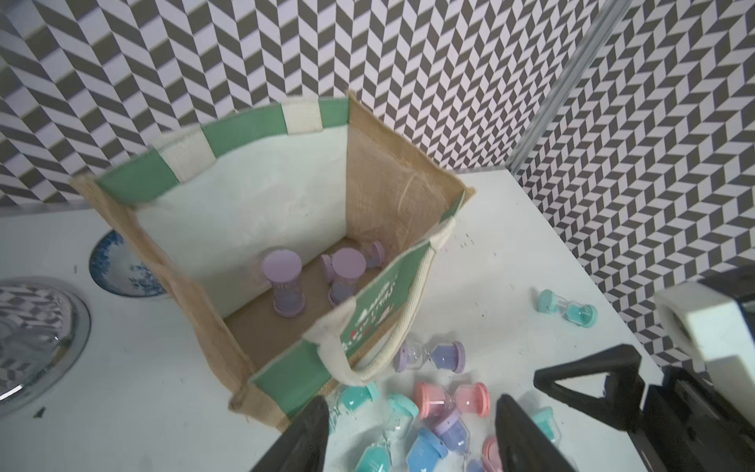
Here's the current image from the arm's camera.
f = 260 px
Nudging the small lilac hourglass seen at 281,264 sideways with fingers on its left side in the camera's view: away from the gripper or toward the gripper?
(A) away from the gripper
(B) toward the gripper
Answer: B
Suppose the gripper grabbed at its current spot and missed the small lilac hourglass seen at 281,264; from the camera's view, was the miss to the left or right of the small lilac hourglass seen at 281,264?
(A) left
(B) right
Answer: B
